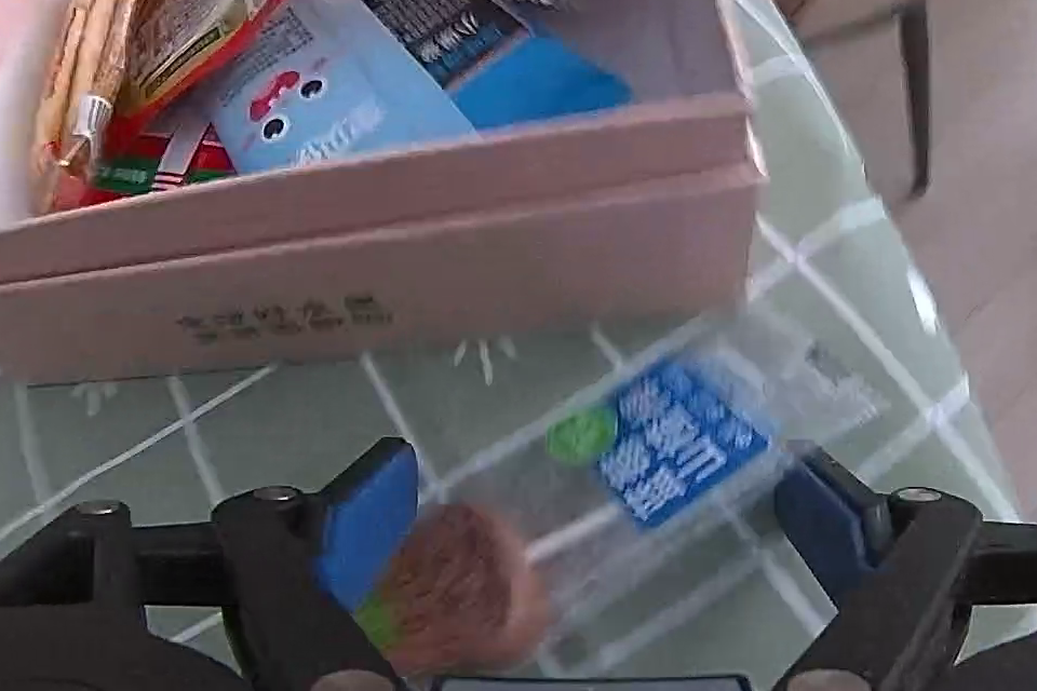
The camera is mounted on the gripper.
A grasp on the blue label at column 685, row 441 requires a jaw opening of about 31 millimetres.
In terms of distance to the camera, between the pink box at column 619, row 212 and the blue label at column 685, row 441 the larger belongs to the blue label.
